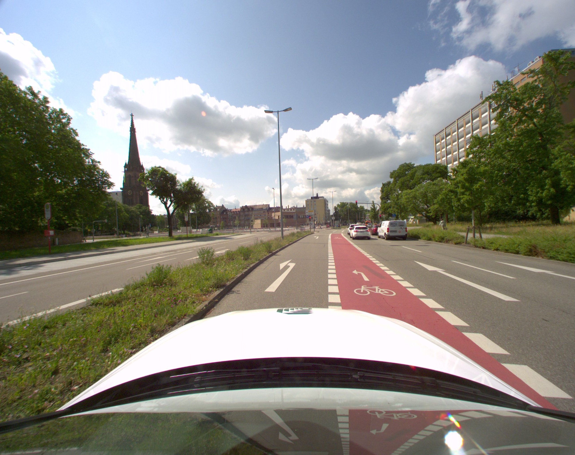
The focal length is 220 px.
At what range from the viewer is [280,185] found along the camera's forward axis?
66.2 ft

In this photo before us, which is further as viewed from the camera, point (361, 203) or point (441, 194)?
point (361, 203)

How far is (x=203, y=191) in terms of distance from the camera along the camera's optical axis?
1443 inches

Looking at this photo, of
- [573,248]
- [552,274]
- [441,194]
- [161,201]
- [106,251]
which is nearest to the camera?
[552,274]

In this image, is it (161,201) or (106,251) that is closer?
(106,251)

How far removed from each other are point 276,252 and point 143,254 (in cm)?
1081

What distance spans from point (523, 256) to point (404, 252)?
14.8 ft

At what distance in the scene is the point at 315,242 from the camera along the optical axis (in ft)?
61.2

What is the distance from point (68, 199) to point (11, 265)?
25828 mm

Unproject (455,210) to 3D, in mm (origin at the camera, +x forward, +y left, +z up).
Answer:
(24159, -18458, 1687)

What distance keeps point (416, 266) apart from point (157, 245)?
72.8ft

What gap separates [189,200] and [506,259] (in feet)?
118

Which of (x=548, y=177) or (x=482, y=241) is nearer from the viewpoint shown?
(x=482, y=241)

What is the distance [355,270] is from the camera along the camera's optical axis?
23.7 feet

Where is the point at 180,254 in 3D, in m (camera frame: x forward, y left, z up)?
(14.10, 7.29, -1.83)

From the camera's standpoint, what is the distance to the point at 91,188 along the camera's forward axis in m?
35.3

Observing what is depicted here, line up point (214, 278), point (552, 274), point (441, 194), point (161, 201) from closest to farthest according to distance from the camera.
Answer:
point (214, 278)
point (552, 274)
point (441, 194)
point (161, 201)

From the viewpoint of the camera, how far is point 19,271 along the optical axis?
10610mm

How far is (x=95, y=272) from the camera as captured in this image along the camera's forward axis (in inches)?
351

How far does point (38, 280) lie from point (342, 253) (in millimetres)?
12746

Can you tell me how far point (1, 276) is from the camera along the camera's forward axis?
31.4 ft

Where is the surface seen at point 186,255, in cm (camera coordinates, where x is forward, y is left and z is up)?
(1319, 647, -178)

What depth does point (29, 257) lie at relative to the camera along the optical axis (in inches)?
551
